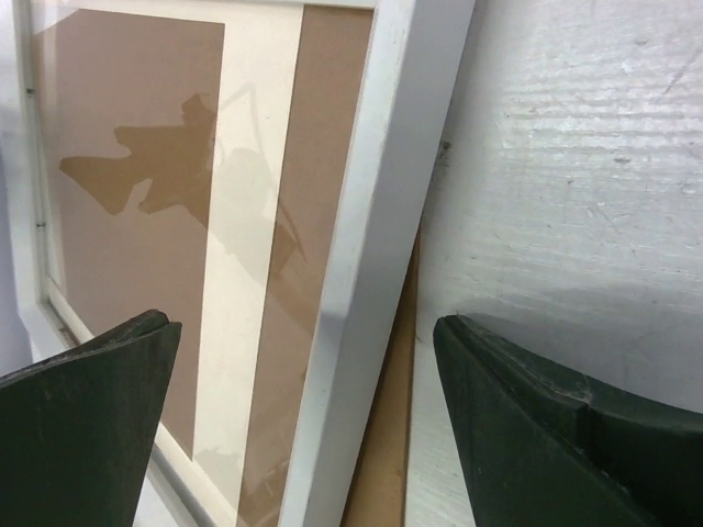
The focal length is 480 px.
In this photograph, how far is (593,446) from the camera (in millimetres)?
71

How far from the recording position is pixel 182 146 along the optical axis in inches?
9.59

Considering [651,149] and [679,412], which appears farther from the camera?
[651,149]

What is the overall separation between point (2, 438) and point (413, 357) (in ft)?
0.407

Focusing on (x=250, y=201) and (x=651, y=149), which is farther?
(x=250, y=201)

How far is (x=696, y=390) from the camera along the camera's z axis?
0.113 meters

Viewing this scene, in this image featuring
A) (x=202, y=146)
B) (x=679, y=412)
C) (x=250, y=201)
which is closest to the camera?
(x=679, y=412)

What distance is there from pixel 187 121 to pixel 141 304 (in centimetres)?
14.0

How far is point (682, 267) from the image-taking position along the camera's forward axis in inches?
4.36

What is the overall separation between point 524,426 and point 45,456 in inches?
3.31

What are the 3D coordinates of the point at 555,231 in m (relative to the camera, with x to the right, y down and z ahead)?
(0.052, -0.008, 0.127)

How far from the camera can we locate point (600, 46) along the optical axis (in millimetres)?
114

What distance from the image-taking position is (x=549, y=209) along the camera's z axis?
0.128 metres

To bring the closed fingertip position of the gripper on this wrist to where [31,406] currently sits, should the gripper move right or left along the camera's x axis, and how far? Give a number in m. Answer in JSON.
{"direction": "left", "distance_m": 0.036}

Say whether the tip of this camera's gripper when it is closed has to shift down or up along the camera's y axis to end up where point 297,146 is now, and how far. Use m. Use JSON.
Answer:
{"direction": "up", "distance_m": 0.064}

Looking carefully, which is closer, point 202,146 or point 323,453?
point 323,453

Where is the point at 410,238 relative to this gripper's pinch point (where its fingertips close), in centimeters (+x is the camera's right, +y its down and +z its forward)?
(3.3, -2.6, 0.1)

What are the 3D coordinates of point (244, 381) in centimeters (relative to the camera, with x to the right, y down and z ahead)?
(-5.5, 6.0, 23.8)

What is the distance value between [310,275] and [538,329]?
90mm

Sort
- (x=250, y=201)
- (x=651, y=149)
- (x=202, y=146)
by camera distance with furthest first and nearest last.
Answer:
(x=202, y=146)
(x=250, y=201)
(x=651, y=149)

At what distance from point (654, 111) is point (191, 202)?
0.204 m

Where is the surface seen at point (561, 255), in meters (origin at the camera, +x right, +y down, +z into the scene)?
(0.054, -0.002, 0.127)

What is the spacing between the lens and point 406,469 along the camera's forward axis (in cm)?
17.6

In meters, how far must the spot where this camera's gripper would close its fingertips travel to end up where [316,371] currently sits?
0.024

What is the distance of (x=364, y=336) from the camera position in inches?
6.18

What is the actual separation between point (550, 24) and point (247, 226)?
14.2 cm

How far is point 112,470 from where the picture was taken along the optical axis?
99 mm
